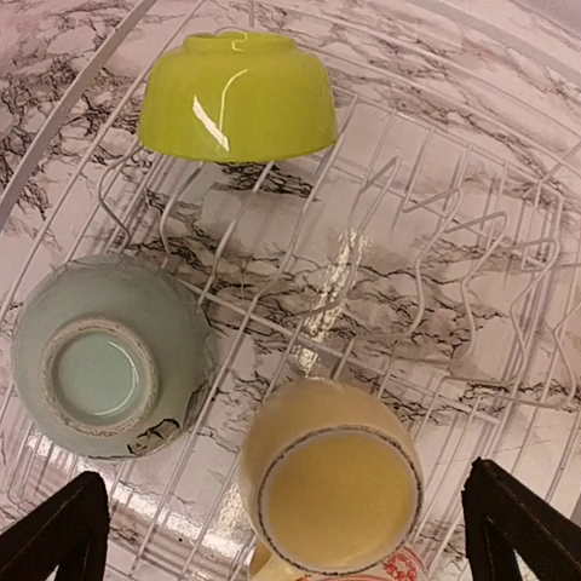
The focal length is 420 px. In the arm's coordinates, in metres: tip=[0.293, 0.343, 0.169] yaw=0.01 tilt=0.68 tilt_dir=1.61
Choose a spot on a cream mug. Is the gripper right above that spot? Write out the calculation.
Cream mug: pixel (328, 471)
Where the gripper would land: (285, 471)
Gap right in the picture ≈ 0.014 m
Gap up in the picture ≈ 0.000 m
Picture right, in the arm's axes = (cos(yaw), sin(yaw)) = (cos(0.01), sin(0.01)) = (1.000, 0.010)
Picture up, in the arm's axes = (-sin(yaw), cos(yaw)) = (-0.010, 1.000)
Move = gap right × picture right + gap up × picture up = 0.014 × (1.000, 0.010) + 0.000 × (-0.010, 1.000) = (0.014, 0.000) m
New position = tip + move = (0.293, 0.343) + (0.014, 0.000) = (0.307, 0.343) m
Distance to move = √(0.014² + 0.000²) = 0.014 m
Lined up (within 0.02 m)? 0.014 < 0.02, so yes
